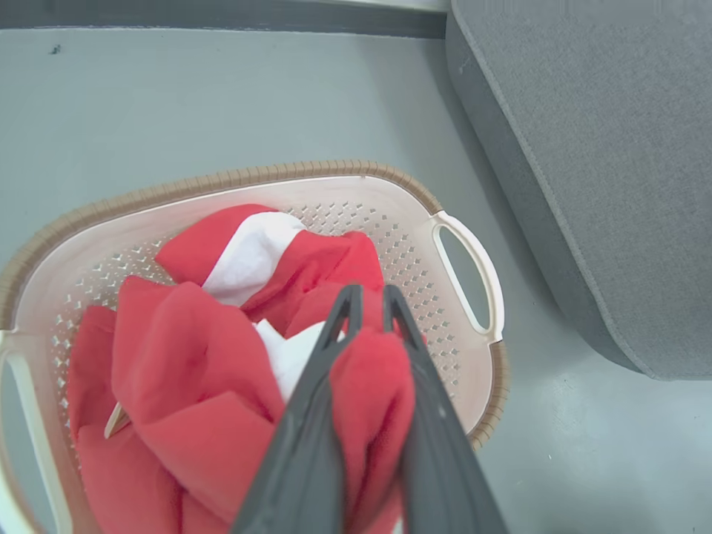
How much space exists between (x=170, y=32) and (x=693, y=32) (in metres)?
0.520

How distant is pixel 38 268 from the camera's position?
18.9 cm

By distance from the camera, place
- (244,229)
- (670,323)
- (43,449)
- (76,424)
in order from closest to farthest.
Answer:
(43,449)
(76,424)
(244,229)
(670,323)

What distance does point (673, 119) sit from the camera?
0.955ft

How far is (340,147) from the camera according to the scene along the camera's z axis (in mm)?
464

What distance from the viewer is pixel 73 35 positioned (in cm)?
38.2

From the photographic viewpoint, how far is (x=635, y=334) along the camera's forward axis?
357 mm

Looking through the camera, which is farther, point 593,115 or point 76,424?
point 593,115

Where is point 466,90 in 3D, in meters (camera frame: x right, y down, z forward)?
(0.152, -0.243, 0.491)

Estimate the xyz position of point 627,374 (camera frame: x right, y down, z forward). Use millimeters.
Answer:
(435, 171, 538)

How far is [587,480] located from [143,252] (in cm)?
59.6

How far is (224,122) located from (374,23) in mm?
283

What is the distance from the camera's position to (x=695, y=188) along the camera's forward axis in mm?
287

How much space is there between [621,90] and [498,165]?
0.549ft

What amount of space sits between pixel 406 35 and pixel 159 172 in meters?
0.431

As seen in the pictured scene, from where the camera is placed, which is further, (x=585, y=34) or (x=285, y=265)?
(x=585, y=34)

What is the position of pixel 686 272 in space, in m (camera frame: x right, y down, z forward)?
(0.301, 0.005, 0.305)

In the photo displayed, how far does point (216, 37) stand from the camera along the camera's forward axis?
17.50 inches

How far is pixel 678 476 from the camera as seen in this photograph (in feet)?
1.680

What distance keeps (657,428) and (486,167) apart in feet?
1.649

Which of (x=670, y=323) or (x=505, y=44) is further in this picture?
(x=505, y=44)

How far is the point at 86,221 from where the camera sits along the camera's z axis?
0.203m

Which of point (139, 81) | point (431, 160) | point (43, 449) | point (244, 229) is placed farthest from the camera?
point (431, 160)
